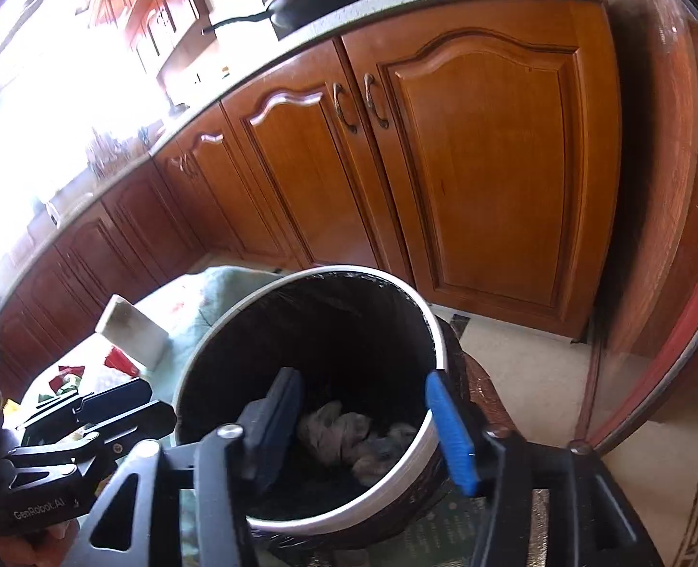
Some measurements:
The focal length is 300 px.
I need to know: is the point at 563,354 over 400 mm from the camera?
yep
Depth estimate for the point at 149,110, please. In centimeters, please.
approx. 141.2 cm
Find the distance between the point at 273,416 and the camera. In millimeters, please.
approx. 83 mm
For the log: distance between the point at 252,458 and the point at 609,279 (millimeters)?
approx. 702 mm
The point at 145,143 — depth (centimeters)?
approx. 133.0 cm
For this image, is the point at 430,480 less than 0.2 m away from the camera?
yep
